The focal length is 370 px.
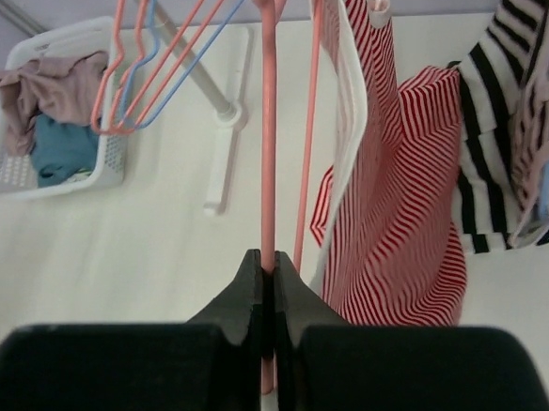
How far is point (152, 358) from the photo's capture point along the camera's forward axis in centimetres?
3.1

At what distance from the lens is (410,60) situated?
60.7cm

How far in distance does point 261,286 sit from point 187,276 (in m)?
0.54

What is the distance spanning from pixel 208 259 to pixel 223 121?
0.24 meters

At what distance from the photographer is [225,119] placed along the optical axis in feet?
2.11

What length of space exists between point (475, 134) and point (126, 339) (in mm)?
598

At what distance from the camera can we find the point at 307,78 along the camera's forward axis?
2.140ft

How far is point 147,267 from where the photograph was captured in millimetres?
637

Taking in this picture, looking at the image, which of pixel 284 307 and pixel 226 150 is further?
pixel 226 150

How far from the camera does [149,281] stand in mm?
628

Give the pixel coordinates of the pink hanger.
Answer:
(268, 119)

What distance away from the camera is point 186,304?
597mm

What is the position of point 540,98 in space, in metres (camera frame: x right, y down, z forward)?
(0.216, -0.087, 0.297)

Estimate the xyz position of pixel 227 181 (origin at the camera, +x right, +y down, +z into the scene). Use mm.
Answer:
(-80, -41, 630)

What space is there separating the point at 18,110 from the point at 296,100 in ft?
1.64

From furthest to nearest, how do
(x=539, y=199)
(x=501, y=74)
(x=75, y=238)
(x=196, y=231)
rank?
(x=75, y=238)
(x=196, y=231)
(x=501, y=74)
(x=539, y=199)

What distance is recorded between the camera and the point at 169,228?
0.65 metres

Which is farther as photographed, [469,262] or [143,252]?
[143,252]
